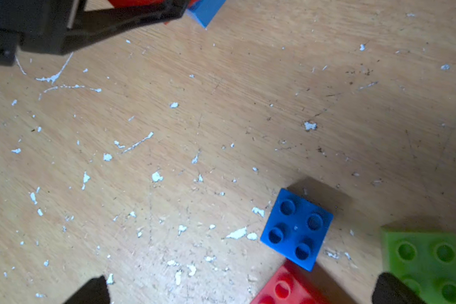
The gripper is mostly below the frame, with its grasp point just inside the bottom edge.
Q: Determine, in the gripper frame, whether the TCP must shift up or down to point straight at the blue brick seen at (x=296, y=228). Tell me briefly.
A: Move down.
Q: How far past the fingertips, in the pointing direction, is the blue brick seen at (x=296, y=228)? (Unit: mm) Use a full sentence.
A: In the pointing direction, the distance still to close between the jaws and the blue brick seen at (x=296, y=228) is 54 mm.
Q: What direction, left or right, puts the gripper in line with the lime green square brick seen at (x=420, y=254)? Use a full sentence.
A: To center on the lime green square brick seen at (x=420, y=254), the arm must translate right.
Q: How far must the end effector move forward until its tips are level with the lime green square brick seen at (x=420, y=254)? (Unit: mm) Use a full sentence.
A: Projected onto the approach axis, the distance from the fingertips to the lime green square brick seen at (x=420, y=254) comes to 35 mm.
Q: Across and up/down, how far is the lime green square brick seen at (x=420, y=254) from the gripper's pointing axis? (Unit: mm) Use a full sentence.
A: It's 91 mm to the right and 23 mm down in the gripper's frame.
